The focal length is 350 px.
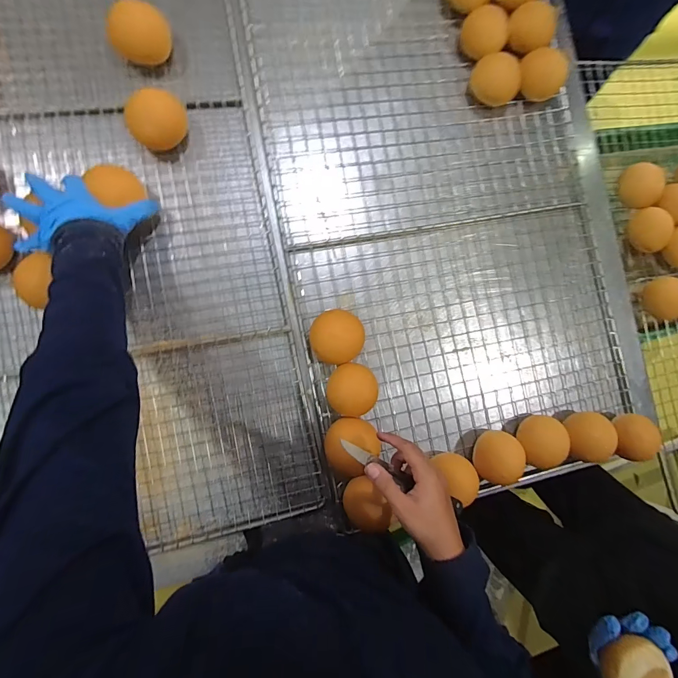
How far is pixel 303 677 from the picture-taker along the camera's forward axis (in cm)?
27.7

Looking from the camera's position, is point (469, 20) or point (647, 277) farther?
point (647, 277)

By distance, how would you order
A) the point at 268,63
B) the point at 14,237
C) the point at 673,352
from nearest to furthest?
the point at 14,237 < the point at 268,63 < the point at 673,352

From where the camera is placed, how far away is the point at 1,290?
47.8cm

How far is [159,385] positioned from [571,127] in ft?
2.679

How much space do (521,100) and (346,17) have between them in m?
0.329

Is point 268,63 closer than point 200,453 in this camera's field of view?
No

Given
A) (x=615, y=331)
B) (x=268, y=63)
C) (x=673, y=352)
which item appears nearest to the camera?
(x=268, y=63)

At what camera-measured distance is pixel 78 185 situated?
0.454m

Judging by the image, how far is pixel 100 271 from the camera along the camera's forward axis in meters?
0.386

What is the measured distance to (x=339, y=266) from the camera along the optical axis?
0.548 metres

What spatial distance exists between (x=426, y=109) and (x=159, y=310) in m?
0.542

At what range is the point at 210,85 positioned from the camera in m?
0.532

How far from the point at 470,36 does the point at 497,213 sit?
296mm

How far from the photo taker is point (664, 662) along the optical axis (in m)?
0.394

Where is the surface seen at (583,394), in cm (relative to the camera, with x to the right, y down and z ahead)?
(41.8, 9.4, 59.6)

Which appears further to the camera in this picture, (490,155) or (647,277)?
(647,277)

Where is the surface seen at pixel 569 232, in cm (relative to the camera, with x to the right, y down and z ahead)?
(41.1, -18.9, 62.2)

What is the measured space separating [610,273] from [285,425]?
608 millimetres

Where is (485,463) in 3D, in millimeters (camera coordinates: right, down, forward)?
(225, 192, 538)

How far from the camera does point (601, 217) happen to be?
0.620 meters

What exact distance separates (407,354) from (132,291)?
419 millimetres

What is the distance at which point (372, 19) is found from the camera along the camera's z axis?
0.586 meters
